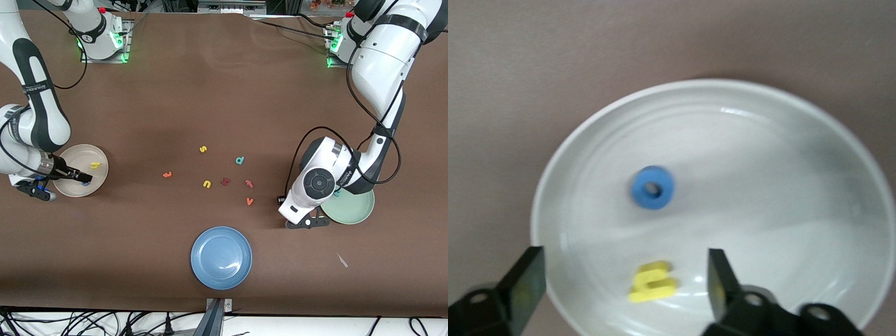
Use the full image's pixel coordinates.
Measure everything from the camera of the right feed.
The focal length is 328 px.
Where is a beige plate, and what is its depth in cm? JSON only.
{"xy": [783, 191], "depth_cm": 18.4}
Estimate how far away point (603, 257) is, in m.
0.21
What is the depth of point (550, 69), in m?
0.18
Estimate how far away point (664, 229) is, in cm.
20.3
